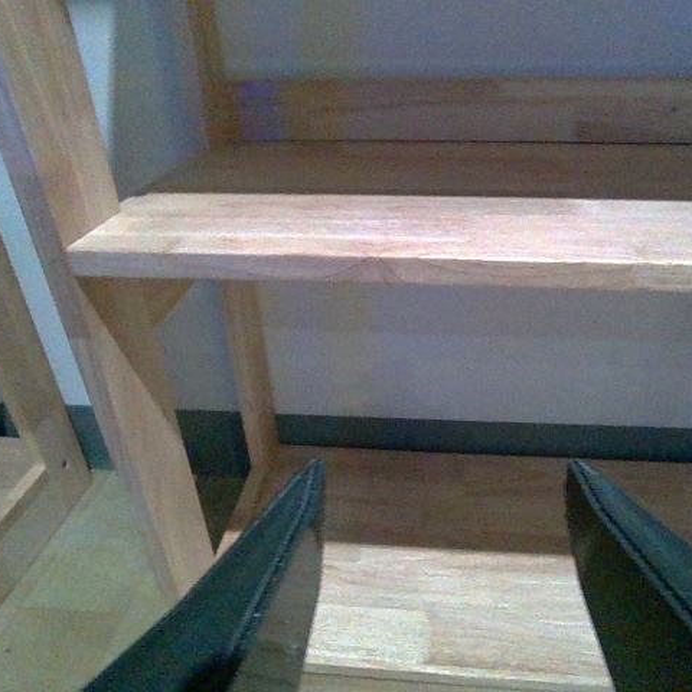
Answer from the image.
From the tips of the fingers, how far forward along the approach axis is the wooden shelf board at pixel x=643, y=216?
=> 26.7 cm.
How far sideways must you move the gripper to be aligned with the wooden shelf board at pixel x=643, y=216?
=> Right by 14.2 cm.
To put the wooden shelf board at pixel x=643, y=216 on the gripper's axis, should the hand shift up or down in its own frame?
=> Down.
